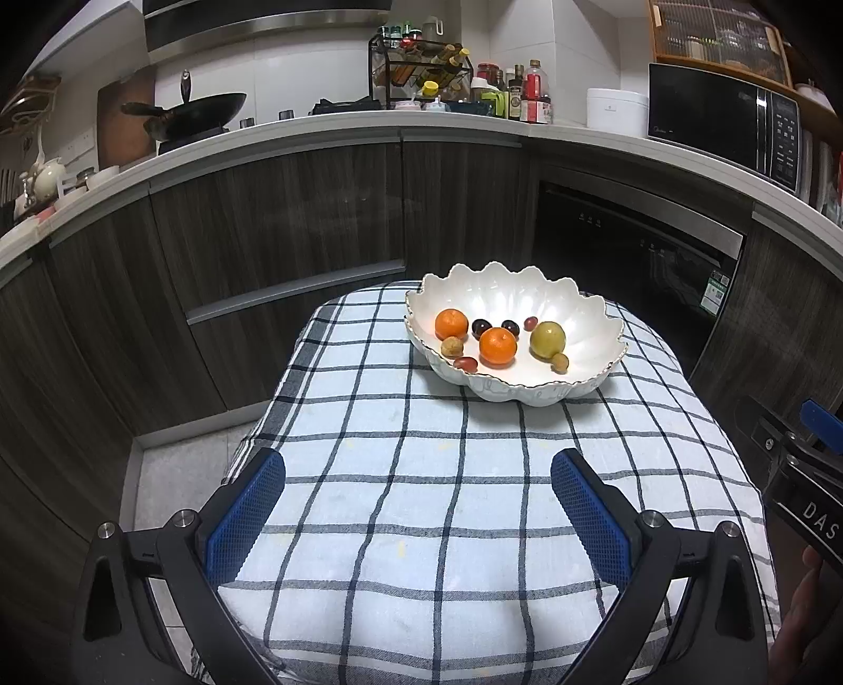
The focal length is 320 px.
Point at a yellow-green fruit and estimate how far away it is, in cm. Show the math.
Pixel: (548, 336)
Endpoints: (547, 321), (547, 359)
Size in pixels = 359 - 321 = 38 px
Actual size ≈ 4.7 cm
Distance from the camera = focal length × actual size / size in pixels = 320 × 4.7 / 38 = 39.6 cm
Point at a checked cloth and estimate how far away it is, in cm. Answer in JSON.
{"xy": [417, 550], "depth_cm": 22.1}
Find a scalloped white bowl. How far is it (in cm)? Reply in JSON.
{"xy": [493, 293], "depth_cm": 49.2}
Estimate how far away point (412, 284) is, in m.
0.59
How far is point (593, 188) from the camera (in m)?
0.62
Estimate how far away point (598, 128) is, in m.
0.71
